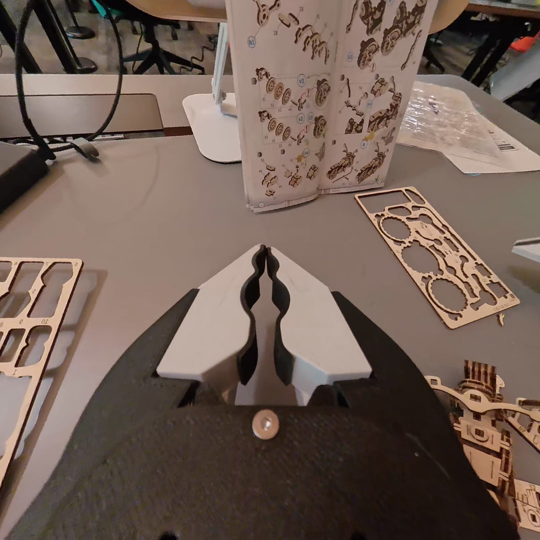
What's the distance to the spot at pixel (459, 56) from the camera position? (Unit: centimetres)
About 298.6 centimetres from the camera.
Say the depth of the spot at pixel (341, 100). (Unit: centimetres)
It's 21.1 centimetres away.
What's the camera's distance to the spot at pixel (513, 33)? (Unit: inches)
About 69.0 inches from the camera.
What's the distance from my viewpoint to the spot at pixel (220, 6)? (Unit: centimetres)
About 16.2 centimetres from the camera.
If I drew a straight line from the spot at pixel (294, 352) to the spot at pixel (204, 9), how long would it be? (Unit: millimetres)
Roughly 241 millimetres in a straight line.
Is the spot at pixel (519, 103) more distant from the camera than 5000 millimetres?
No
